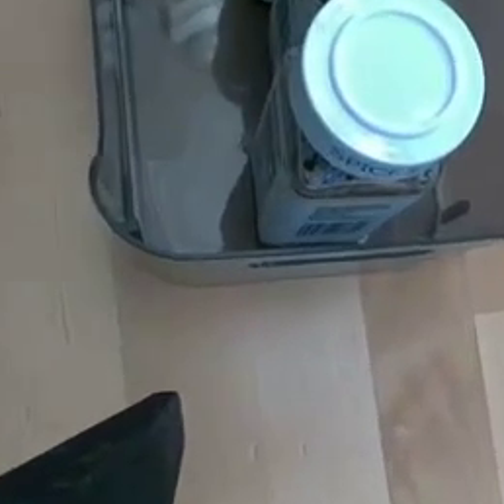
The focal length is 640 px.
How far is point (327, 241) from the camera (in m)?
0.208
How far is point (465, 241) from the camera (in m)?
0.187
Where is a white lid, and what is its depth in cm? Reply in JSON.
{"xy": [393, 77], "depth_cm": 14.9}
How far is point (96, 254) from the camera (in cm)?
24.0
